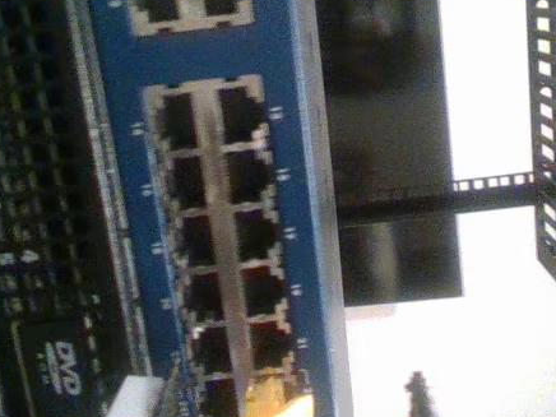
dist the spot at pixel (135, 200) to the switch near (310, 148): 4.2 cm
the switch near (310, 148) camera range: 17.9 cm
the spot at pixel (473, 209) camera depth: 90.7 cm
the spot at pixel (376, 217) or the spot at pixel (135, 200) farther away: The spot at pixel (376, 217)
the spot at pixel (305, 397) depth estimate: 19.3 cm
